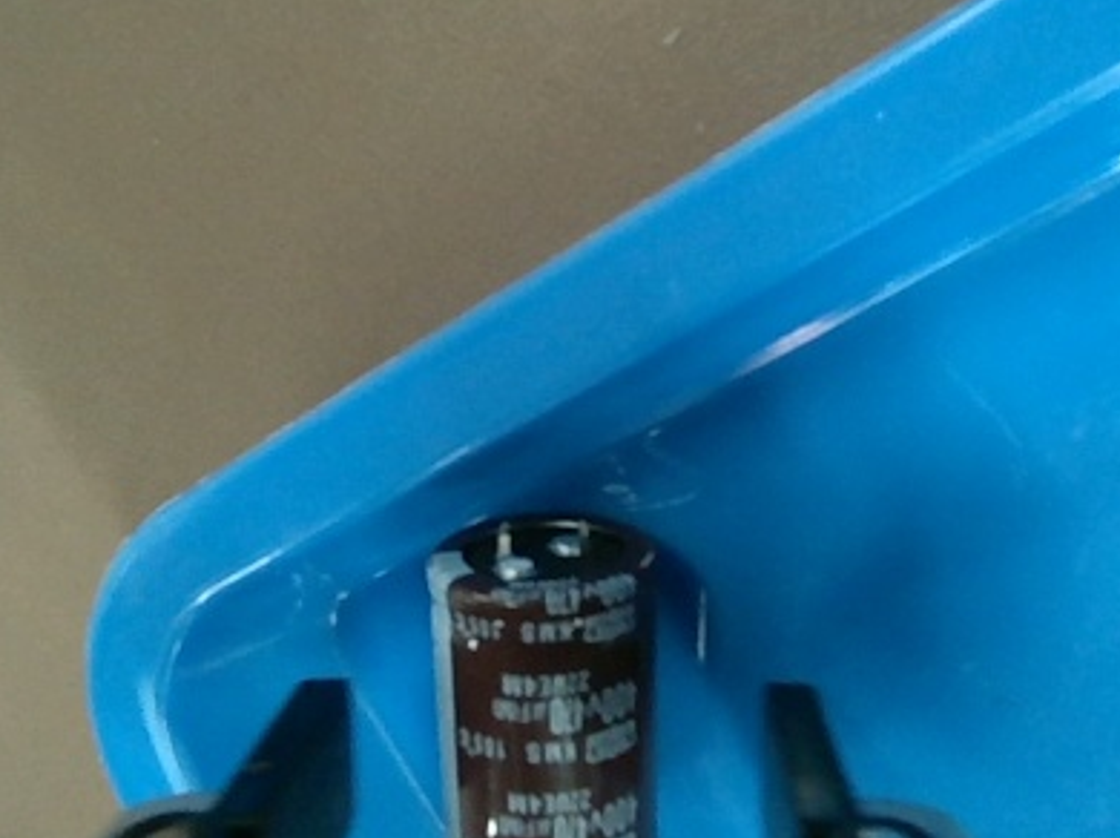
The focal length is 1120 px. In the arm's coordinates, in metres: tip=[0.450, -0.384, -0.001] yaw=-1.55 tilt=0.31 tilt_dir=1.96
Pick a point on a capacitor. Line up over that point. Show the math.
Capacitor: pixel (549, 753)
Spot straight below the gripper: (553, 774)
Error right in the image ≈ 0.007 m
Error up in the image ≈ 0.017 m
Image right, in the arm's axes = (cos(yaw), sin(yaw)) = (cos(-1.55), sin(-1.55)) = (0.021, -1.000)
Image up, in the arm's axes = (-sin(yaw), cos(yaw)) = (1.000, 0.021)
Move = error right × image right + error up × image up = 0.007 × (0.021, -1.000) + 0.017 × (1.000, 0.021) = (0.017, -0.007) m
New position = tip + move = (0.450, -0.384) + (0.017, -0.007) = (0.467, -0.391) m
Length of the move = √(0.017² + (-0.007)²) = 0.018 m
Lined up before moving (within 0.02 m)? 0.018 < 0.02, so yes
